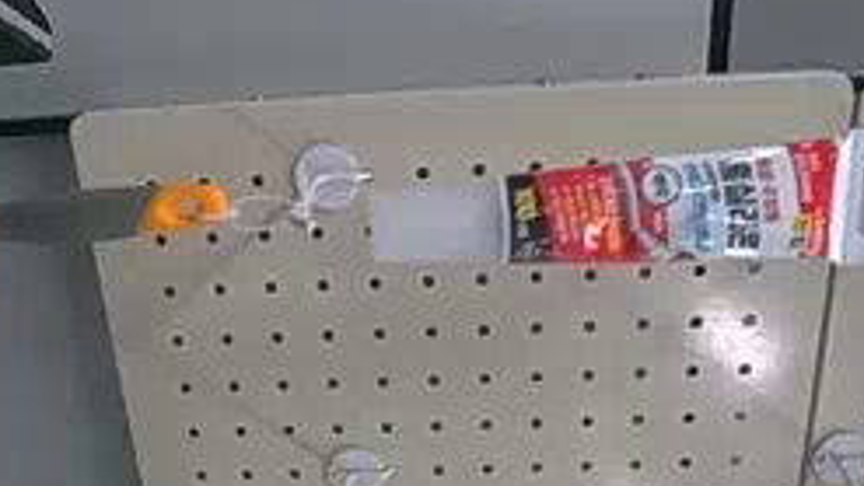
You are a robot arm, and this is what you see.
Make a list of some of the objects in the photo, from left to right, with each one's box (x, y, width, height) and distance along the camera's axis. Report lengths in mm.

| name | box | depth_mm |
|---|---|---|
| yellow plastic object | [140, 185, 91, 49] | 314 |
| white pegboard hook | [231, 143, 143, 88] | 390 |
| red white glue tube | [371, 136, 490, 130] | 292 |

